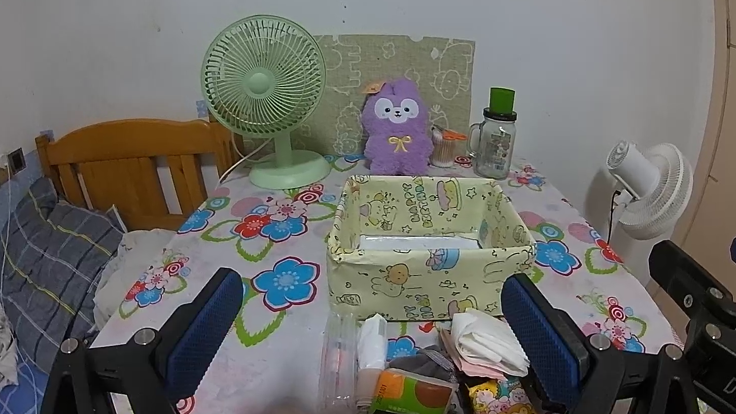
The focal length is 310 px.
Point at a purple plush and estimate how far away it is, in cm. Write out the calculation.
Position in the image: (393, 114)
Edges: (366, 131), (427, 125)
Apparent size = sqrt((427 - 366)**2 + (131 - 125)**2) = 61 px
Physical size ~ 12.7 cm
Distance = focal length * physical size / apparent size = 310 * 12.7 / 61 = 64.5 cm
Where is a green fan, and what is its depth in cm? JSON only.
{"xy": [264, 66], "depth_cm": 45.5}
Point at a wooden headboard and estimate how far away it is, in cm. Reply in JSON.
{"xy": [114, 155], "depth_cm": 71.1}
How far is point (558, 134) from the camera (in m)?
0.734
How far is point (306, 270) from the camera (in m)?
0.380
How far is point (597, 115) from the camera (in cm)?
70.7
